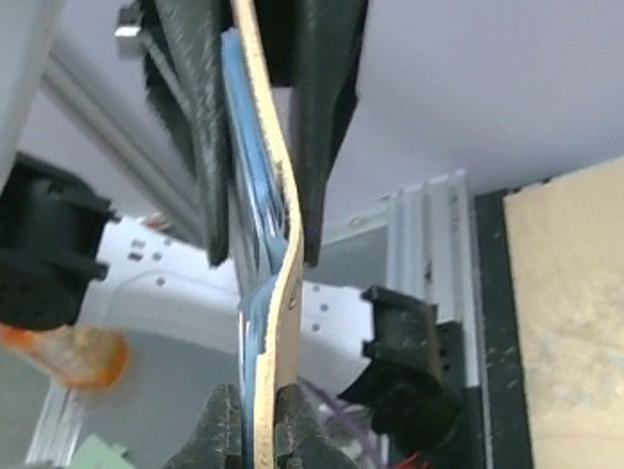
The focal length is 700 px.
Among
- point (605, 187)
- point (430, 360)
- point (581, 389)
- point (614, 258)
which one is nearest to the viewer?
point (430, 360)

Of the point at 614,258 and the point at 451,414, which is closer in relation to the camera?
the point at 451,414

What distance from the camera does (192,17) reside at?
17.9cm

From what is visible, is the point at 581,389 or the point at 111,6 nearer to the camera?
the point at 581,389

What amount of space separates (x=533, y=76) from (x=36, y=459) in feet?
2.317

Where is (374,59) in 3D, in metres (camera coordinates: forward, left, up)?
(0.683, -0.057, 0.160)

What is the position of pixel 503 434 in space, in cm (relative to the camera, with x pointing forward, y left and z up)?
(56.8, -15.6, -16.3)

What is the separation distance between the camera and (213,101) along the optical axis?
0.179 m

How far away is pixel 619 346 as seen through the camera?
1.857 ft

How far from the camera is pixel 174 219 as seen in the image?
0.814 m

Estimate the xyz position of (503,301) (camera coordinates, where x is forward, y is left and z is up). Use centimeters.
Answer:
(65.4, -17.5, -6.3)

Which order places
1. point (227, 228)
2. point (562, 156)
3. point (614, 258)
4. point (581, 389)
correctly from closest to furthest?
point (227, 228)
point (581, 389)
point (614, 258)
point (562, 156)

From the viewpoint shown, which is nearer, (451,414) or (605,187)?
(451,414)

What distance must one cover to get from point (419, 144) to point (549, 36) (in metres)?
0.163

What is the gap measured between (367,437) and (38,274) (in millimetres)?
311

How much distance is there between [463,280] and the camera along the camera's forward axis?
68.9 cm

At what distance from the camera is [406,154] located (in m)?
0.764

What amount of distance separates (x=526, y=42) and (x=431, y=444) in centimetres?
36.0

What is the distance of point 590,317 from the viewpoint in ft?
1.954

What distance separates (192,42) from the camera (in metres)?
0.179

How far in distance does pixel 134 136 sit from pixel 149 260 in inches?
13.49

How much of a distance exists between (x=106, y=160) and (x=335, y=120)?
0.636m

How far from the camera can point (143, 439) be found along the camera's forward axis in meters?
0.761
